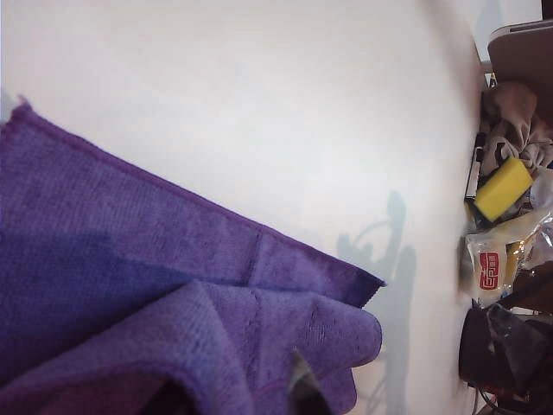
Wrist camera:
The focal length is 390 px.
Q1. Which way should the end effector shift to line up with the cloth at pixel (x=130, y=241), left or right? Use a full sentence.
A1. With the gripper as reference, the cloth sits to the left.

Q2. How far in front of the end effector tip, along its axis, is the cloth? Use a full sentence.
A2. Along where the gripper points, the separation between its tips and the cloth is 2.9 inches.

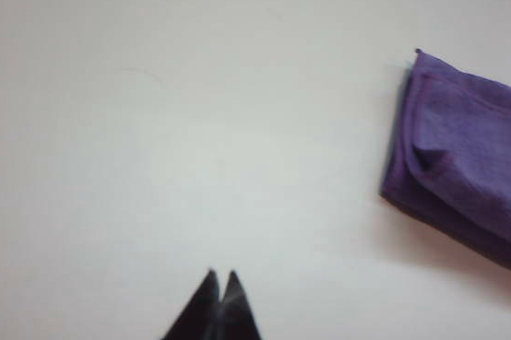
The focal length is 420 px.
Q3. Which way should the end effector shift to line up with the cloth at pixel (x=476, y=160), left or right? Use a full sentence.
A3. With the gripper as reference, the cloth sits to the right.

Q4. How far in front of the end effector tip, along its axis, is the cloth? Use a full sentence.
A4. Along where the gripper points, the separation between its tips and the cloth is 6.3 inches.

